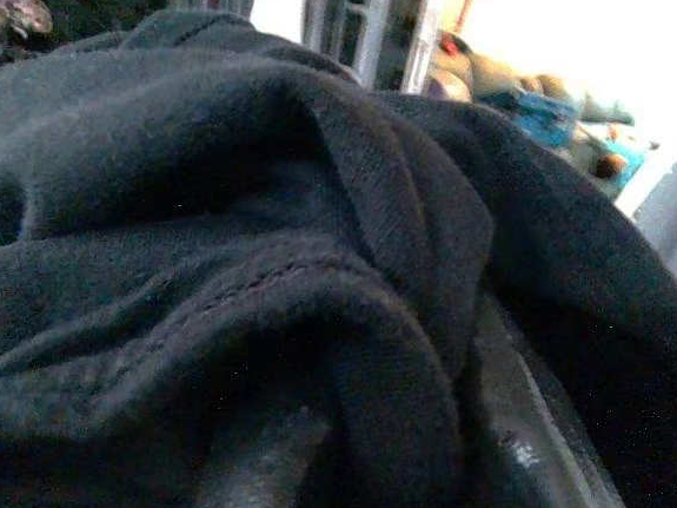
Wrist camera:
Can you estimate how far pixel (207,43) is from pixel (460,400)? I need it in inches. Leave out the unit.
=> 3.1
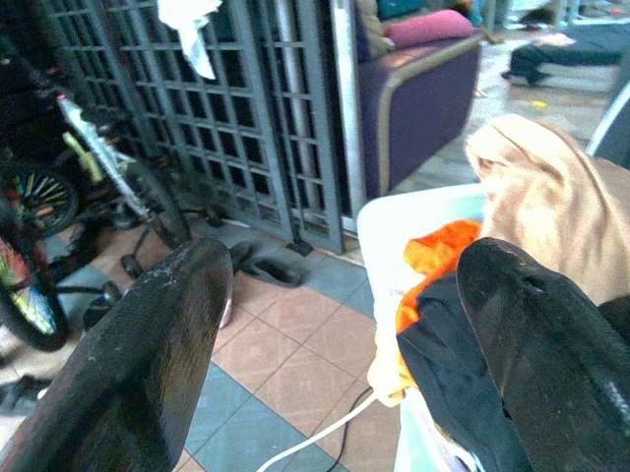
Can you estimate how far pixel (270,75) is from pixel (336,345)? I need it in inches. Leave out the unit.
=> 28.3
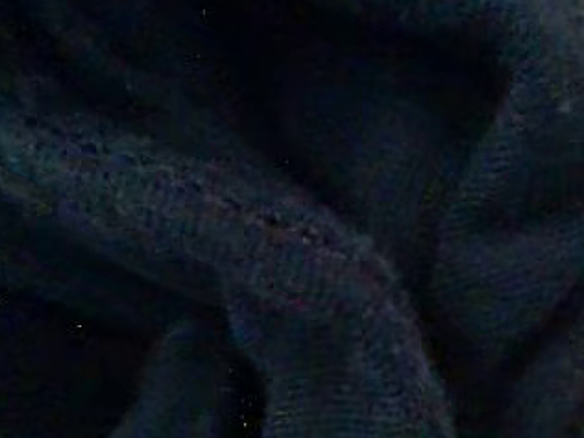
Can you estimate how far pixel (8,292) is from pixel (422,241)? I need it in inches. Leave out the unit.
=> 1.9
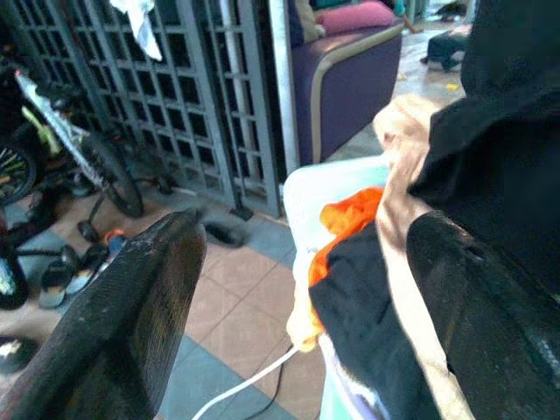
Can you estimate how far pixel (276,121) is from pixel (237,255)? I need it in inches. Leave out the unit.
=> 17.6
